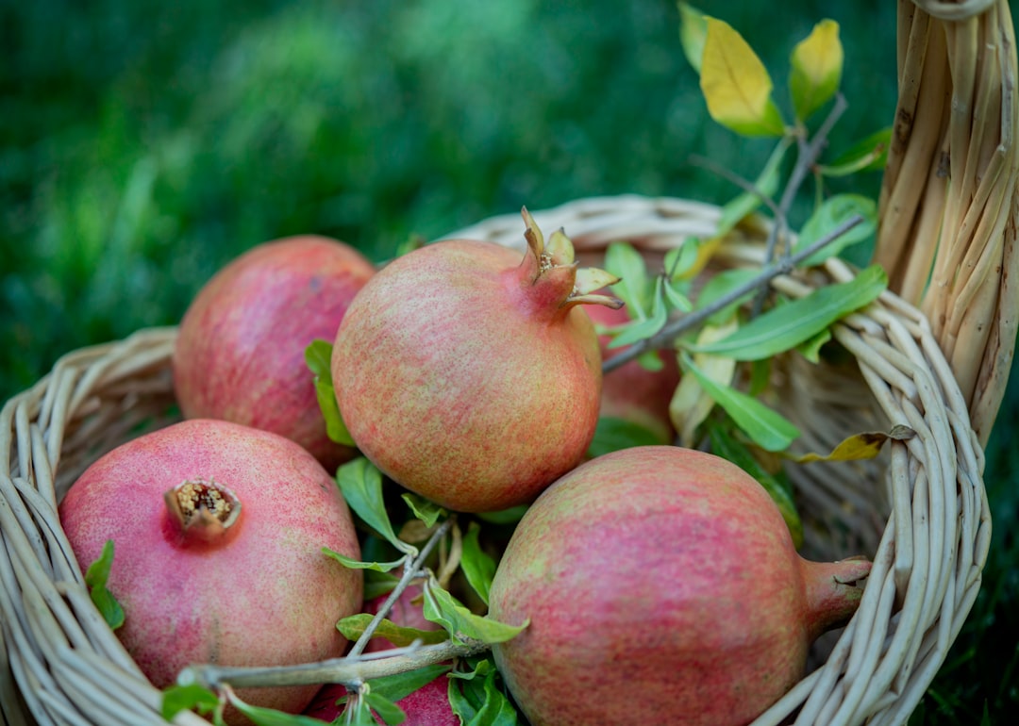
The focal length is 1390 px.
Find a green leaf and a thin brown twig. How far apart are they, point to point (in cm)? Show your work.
Green leaf: at (799, 318), depth ≈ 47.3 cm
Thin brown twig: at (726, 298), depth ≈ 49.4 cm
Gap in the image plane ≈ 2.3 cm
Depth gap = 49.4 - 47.3 = 2.1 cm
Total distance = sqrt(gap in the image plane^2 + depth gap^2) = sqrt(2.3^2 + 2.1^2) = 3.1 cm
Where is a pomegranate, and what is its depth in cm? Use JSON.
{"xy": [660, 596], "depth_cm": 36.9}
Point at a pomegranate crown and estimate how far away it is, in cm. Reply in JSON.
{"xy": [565, 267], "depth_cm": 39.8}
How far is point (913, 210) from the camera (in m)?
0.453
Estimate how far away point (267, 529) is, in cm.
40.4
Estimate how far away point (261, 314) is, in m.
0.483
